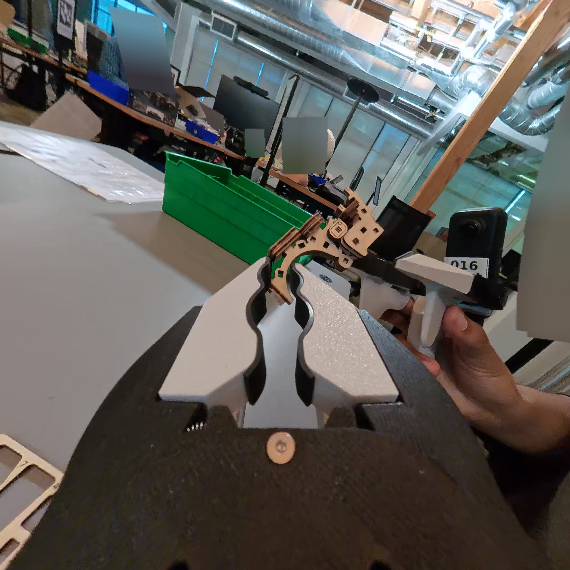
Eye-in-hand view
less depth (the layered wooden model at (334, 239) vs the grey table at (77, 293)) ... The layered wooden model.
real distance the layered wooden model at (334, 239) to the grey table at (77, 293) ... 23 cm.
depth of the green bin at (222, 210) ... 40 cm.
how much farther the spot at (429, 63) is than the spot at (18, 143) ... 290 cm.
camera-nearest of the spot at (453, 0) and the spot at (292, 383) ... The spot at (292, 383).
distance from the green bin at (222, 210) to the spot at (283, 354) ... 27 cm.
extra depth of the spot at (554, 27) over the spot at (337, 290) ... 131 cm.
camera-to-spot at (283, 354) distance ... 27 cm.
